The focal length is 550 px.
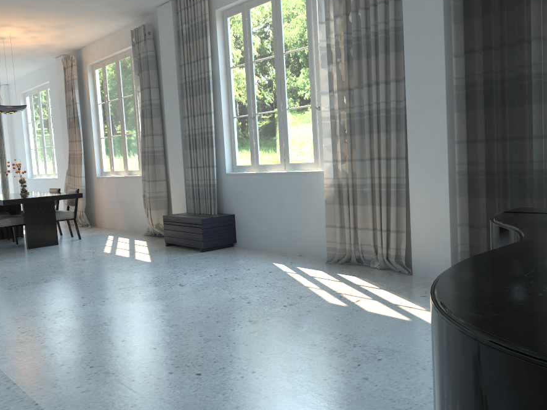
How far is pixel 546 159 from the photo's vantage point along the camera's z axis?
389 cm

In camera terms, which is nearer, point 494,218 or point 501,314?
point 501,314

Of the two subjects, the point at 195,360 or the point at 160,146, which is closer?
the point at 195,360

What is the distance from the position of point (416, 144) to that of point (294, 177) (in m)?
1.66

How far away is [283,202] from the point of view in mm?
6089

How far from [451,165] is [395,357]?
2.05 m

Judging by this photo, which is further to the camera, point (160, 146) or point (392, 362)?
point (160, 146)

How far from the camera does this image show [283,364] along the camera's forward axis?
288cm

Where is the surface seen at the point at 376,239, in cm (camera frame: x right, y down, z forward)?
(95, 32, 507)

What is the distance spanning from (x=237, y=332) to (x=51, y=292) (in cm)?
225

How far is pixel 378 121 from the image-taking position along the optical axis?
193 inches

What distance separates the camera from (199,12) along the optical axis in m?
6.75

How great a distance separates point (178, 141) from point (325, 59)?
2.78 metres

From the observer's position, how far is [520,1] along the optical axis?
383 cm

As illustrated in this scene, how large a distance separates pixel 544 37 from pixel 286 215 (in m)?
3.11

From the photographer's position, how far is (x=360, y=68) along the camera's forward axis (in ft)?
16.5

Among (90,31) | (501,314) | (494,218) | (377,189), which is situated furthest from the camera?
(90,31)

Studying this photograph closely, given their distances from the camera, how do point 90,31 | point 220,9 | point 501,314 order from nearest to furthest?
point 501,314
point 220,9
point 90,31

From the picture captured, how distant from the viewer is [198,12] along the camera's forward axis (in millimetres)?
6780

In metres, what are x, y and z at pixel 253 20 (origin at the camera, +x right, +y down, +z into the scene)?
(-0.23, -2.13, 6.31)

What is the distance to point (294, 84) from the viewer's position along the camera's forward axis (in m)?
5.91

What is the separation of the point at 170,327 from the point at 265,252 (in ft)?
9.07

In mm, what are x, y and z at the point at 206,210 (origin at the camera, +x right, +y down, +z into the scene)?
(-875, 76, 7067)
